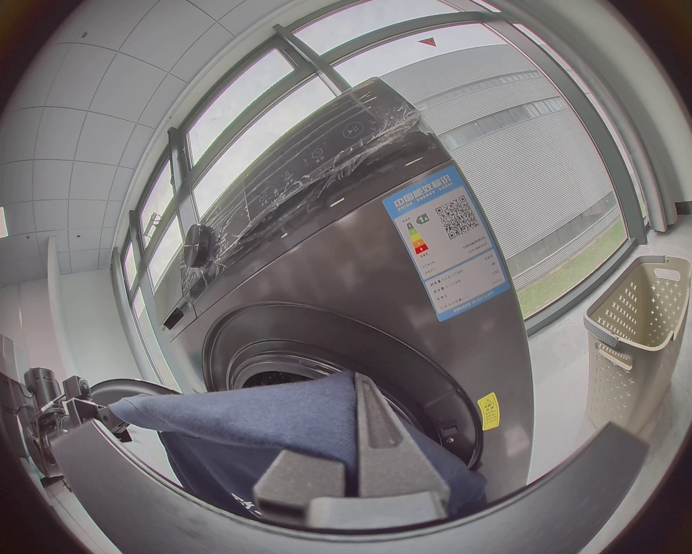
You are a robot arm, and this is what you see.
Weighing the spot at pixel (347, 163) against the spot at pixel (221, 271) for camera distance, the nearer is the spot at pixel (347, 163).
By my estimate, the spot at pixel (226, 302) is twenty-one centimetres from the camera.
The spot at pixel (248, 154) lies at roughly one hundred eight centimetres from the camera.
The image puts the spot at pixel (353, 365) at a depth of eighteen centimetres.
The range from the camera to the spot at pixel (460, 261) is thirteen centimetres.
